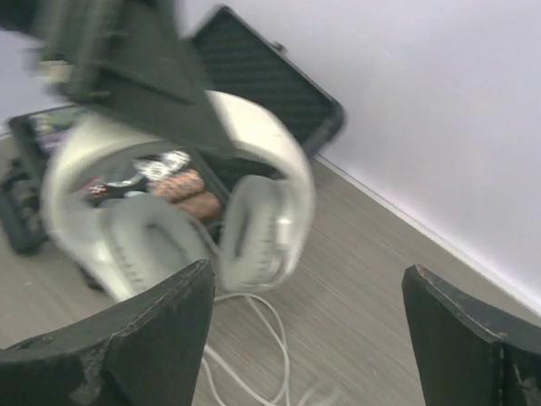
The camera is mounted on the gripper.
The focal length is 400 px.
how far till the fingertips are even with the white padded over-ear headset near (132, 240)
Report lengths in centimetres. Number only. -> 9.9
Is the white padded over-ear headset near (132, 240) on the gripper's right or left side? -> left
